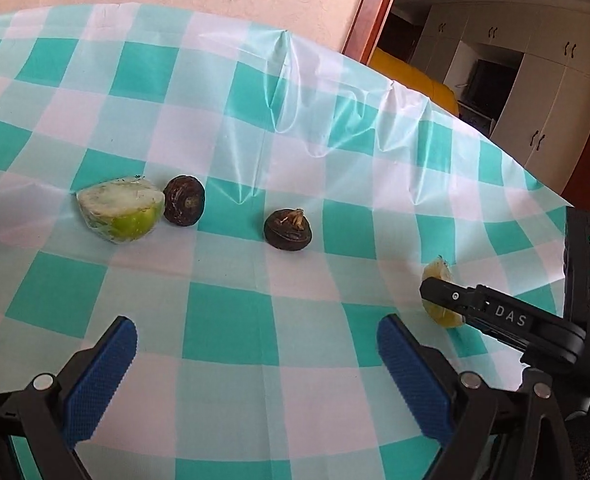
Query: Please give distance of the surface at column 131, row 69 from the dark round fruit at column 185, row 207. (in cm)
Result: 14.9 cm.
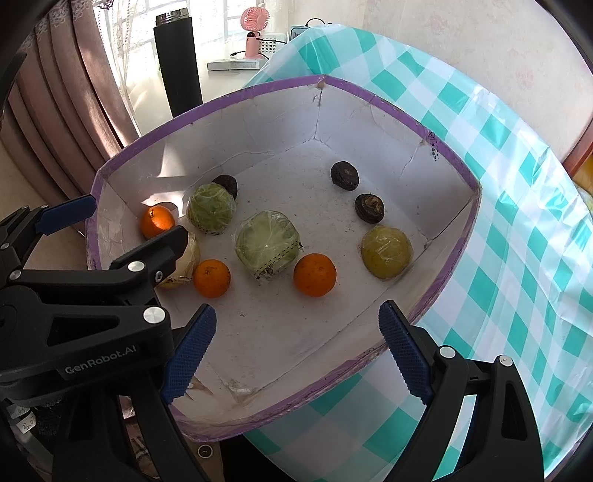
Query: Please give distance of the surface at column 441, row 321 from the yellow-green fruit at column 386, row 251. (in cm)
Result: 11.4 cm.
